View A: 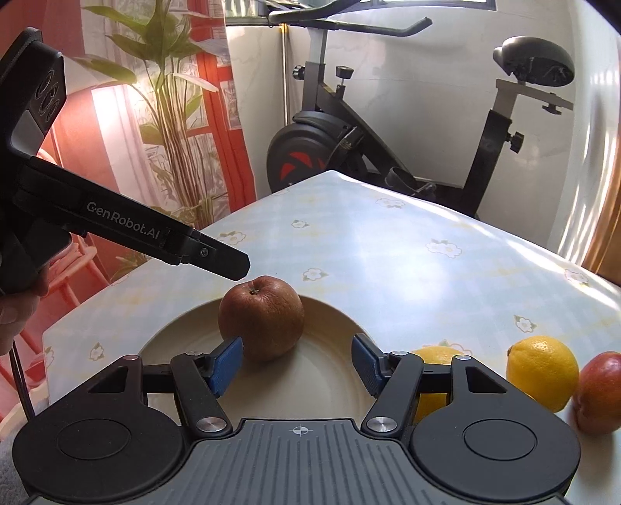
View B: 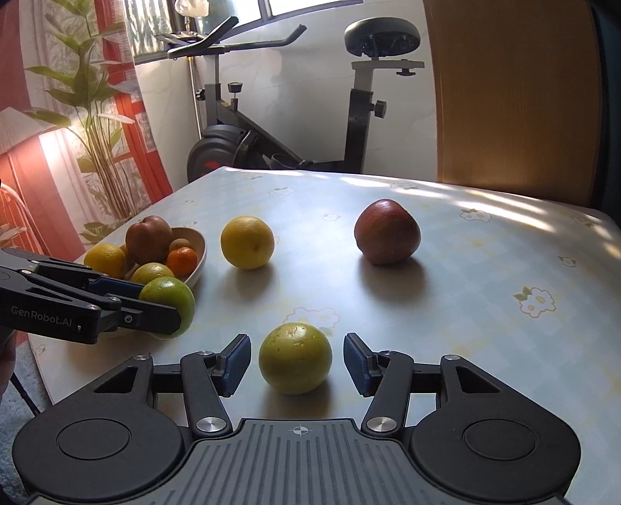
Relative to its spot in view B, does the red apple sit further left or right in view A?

Left

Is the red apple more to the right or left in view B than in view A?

Right

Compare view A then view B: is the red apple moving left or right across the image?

Right

